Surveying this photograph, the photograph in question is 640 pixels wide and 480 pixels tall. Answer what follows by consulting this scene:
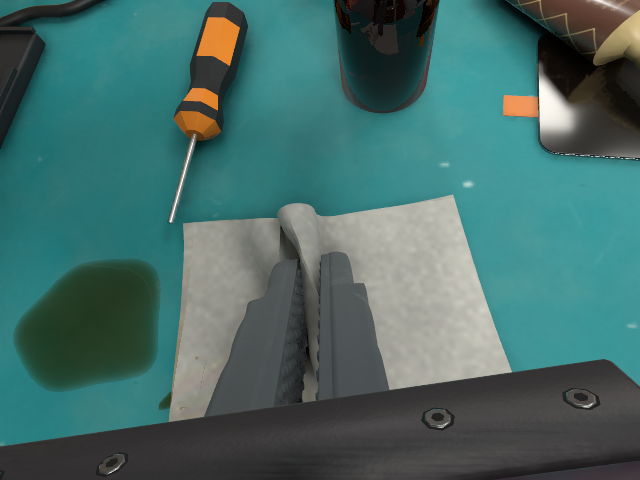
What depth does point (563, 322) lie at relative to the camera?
0.577 ft

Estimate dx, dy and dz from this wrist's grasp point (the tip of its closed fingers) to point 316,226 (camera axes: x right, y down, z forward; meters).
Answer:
(0.001, -0.024, 0.001)

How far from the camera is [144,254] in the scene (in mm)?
209

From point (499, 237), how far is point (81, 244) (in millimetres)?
198

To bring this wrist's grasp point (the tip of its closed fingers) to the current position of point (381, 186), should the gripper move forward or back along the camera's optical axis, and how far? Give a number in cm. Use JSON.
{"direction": "forward", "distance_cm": 2.3}

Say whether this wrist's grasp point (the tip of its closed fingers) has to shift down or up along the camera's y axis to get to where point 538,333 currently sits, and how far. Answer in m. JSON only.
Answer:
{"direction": "down", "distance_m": 0.020}

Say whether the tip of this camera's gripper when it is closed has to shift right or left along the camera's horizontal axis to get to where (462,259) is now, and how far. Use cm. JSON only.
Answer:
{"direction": "right", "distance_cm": 6.4}

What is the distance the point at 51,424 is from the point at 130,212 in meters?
0.100

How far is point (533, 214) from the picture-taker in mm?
194

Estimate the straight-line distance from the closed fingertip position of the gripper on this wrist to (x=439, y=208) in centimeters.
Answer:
6.6

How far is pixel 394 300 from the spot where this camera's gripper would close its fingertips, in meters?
0.035

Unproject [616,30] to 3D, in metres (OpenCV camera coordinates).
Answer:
(0.130, -0.092, 0.190)

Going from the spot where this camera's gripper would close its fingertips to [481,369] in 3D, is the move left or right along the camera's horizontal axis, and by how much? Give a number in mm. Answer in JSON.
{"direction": "right", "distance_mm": 65}

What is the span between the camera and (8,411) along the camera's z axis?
0.620 feet

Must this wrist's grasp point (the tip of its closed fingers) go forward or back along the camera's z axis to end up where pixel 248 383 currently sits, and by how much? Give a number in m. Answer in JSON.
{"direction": "back", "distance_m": 0.085}

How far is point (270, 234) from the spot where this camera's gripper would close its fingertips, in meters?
0.028

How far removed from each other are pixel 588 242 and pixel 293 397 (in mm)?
148

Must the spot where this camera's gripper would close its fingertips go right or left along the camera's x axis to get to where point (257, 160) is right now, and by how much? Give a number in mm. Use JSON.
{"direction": "left", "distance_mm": 30}

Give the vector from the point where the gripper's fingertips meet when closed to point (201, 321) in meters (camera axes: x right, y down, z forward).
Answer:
(-0.050, 0.018, 0.007)

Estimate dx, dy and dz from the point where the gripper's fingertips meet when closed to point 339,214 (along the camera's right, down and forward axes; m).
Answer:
(0.011, -0.030, 0.020)
